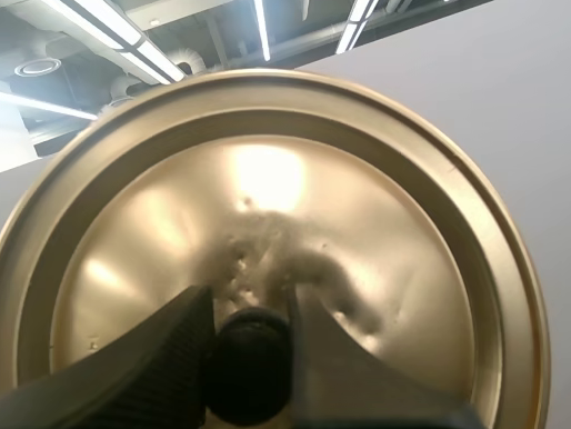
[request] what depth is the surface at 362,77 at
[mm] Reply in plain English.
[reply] Looking through the camera, the surface at 362,77 is about 492 mm away.
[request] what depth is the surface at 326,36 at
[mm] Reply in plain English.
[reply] Looking through the camera, the surface at 326,36 is about 4618 mm away.
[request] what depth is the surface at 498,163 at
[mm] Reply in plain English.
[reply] Looking through the camera, the surface at 498,163 is about 507 mm away.
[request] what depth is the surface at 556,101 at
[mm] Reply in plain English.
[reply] Looking through the camera, the surface at 556,101 is about 495 mm away.
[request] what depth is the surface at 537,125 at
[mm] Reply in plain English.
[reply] Looking through the camera, the surface at 537,125 is about 499 mm away.
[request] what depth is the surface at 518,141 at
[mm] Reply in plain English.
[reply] Looking through the camera, the surface at 518,141 is about 502 mm away.
